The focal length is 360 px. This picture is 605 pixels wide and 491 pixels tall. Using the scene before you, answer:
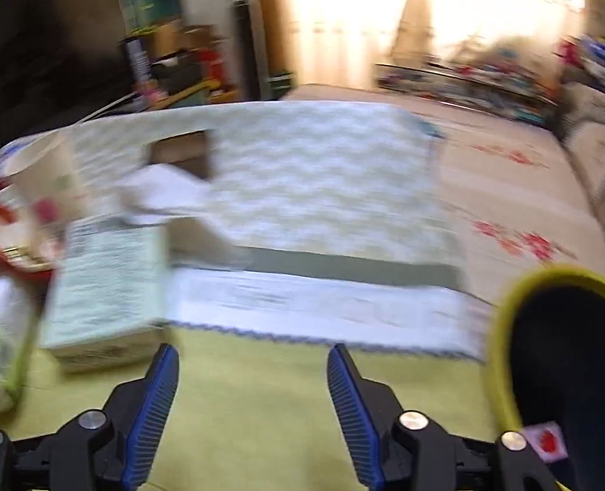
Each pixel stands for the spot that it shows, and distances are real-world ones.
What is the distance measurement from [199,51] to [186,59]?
6.02 inches

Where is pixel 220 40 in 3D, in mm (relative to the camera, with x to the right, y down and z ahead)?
(-516, -1431, 2112)

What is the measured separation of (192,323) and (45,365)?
0.103 metres

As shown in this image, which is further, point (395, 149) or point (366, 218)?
point (395, 149)

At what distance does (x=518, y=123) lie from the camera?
1.879 m

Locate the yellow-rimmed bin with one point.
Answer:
[584, 389]

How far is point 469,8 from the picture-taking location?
1931 millimetres

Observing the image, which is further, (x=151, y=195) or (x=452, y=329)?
(x=151, y=195)

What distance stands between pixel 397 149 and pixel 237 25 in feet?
7.331

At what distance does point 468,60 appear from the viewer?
216.6cm

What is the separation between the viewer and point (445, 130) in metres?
1.720

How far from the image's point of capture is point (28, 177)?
0.667 feet

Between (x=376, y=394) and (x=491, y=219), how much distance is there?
1242 mm

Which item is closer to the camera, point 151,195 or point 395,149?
point 151,195

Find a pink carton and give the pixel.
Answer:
[543, 441]

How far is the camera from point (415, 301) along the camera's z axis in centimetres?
20.7

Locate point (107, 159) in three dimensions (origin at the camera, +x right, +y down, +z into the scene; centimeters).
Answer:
(-23.5, -10.9, 37.8)

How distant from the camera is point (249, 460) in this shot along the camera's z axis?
139 mm

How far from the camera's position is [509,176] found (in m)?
1.375
